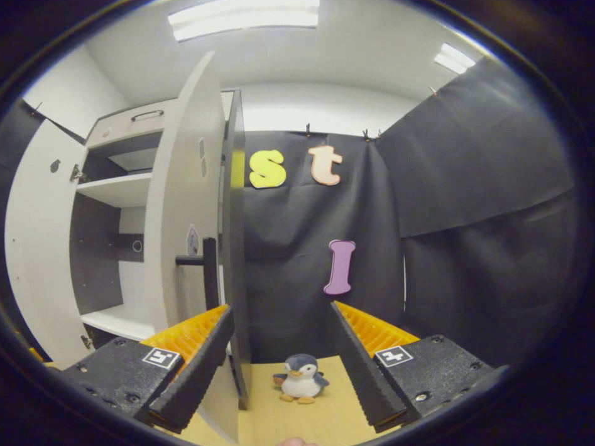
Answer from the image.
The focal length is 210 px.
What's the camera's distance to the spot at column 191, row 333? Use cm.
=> ~9.1 centimeters
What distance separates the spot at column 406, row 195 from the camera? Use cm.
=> ~91.5 centimeters
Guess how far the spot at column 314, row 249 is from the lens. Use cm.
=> ~89.5 centimeters
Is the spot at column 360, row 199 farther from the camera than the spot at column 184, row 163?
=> Yep
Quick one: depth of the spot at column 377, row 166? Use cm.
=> ~101.7 centimeters
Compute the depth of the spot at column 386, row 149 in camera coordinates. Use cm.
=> ~101.1 centimeters
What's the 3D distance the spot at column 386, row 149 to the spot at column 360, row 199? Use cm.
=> ~39.7 centimeters
